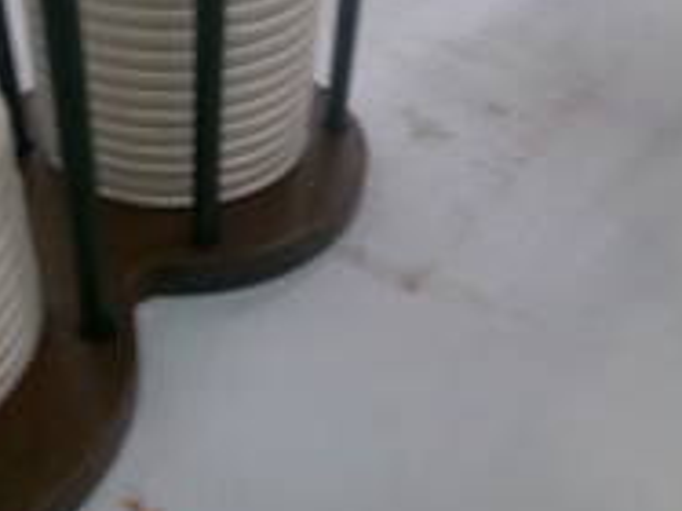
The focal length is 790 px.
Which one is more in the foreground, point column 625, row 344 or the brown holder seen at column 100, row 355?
The brown holder seen at column 100, row 355

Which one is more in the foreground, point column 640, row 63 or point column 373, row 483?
Point column 373, row 483

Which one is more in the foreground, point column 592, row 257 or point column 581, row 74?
Point column 592, row 257

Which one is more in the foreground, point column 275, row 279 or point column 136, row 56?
Point column 136, row 56

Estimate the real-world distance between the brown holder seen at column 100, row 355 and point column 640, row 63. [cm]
24.7 cm

